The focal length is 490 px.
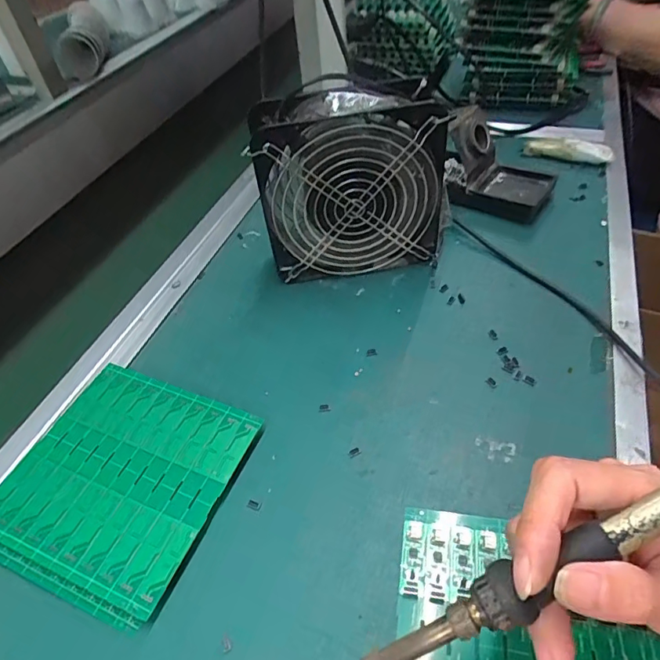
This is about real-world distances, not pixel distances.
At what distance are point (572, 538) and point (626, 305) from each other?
0.271 m

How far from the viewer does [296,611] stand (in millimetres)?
271

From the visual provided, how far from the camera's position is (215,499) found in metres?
0.308

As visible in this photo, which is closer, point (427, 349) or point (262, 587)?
point (262, 587)

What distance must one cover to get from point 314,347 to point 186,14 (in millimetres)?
1045

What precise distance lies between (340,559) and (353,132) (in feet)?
0.953

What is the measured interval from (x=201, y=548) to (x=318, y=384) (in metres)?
0.138

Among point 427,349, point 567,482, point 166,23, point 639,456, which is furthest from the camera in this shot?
point 166,23

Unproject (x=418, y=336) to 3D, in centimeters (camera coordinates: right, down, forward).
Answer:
(7.3, 0.5, 39.8)

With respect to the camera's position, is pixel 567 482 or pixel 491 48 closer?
pixel 567 482

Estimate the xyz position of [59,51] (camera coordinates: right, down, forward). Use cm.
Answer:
(-45.7, -47.2, 82.2)

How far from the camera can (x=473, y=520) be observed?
0.296 m

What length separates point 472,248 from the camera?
1.525 ft

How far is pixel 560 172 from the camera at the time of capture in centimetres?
53.2

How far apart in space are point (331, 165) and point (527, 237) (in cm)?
21.4

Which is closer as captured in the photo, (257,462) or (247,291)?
(257,462)

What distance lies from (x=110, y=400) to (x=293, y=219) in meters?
0.201

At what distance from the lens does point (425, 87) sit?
1.267 feet

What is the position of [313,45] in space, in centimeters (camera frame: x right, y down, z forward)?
(-1.9, -34.2, 58.4)

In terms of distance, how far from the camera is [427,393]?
1.184 feet

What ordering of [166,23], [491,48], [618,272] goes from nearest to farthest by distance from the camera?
1. [618,272]
2. [491,48]
3. [166,23]

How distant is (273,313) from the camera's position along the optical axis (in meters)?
0.424

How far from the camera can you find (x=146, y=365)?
41.0 cm
